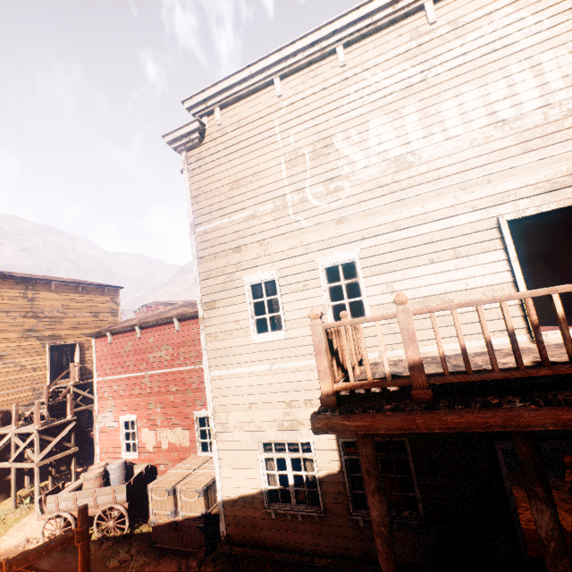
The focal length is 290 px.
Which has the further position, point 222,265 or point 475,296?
point 222,265

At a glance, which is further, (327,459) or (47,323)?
(47,323)

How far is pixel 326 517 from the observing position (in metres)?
6.16

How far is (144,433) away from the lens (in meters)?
11.9

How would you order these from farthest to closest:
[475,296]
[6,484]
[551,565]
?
1. [6,484]
2. [475,296]
3. [551,565]

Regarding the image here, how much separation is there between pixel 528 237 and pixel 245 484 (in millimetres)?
10311

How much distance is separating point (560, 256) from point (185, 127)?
10.5 m

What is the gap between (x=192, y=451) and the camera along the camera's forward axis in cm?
1095

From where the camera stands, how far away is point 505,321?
109 inches

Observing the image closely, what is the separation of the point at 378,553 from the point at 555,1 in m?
9.76

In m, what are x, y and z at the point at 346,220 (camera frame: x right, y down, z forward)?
(1.40, -1.52, 6.62)

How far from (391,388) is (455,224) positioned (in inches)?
154

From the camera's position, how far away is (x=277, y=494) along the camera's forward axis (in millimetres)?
6781

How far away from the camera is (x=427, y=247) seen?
5.92 metres

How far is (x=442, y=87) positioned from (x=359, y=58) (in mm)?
2127

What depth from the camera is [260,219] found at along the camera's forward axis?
746cm

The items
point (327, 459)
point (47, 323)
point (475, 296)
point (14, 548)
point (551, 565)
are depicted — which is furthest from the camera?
point (47, 323)

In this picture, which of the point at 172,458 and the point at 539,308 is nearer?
the point at 539,308

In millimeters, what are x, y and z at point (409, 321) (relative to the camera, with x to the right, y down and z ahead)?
(1314, 375, 3037)

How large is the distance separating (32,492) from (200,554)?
12437 millimetres

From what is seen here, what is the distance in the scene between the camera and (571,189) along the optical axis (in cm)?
513

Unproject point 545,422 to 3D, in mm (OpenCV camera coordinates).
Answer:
(2227, 1169, 2453)

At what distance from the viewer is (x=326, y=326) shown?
3.38 meters
